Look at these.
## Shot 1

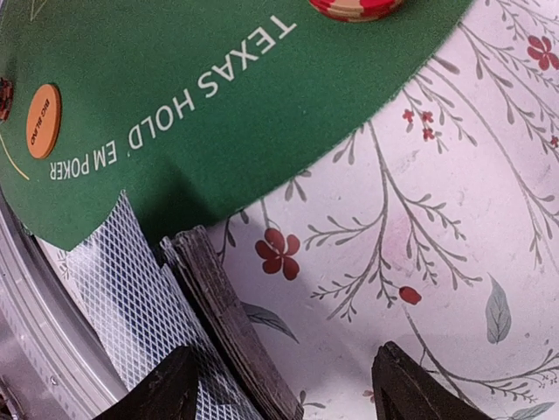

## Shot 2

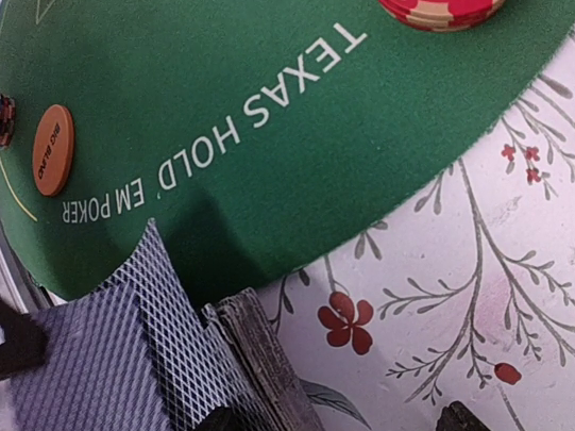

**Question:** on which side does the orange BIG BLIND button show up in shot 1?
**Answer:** left

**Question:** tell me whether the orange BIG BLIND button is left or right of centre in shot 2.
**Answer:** left

